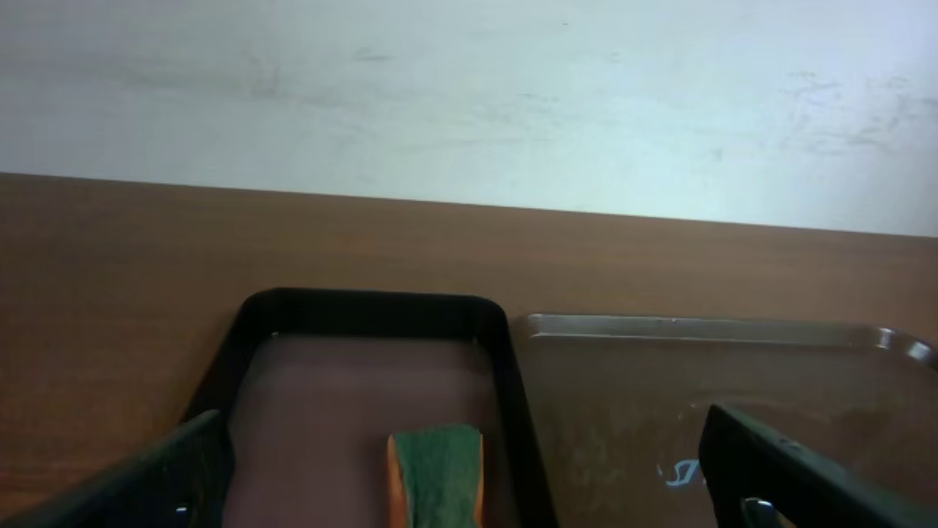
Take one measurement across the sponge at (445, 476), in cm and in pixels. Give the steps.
True size: about 4.9 cm
Edge pixels: (389, 476), (482, 476)
Size in the image = 482 - 389 = 93 px
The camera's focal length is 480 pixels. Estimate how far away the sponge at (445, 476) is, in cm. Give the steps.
Distance from the camera = focal length * true size / size in the image = 480 * 4.9 / 93 = 25.3 cm
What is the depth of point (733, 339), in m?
0.430
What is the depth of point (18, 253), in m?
0.421
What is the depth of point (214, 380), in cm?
28.0
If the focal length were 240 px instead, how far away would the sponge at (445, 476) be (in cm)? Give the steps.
Distance from the camera = focal length * true size / size in the image = 240 * 4.9 / 93 = 12.6 cm
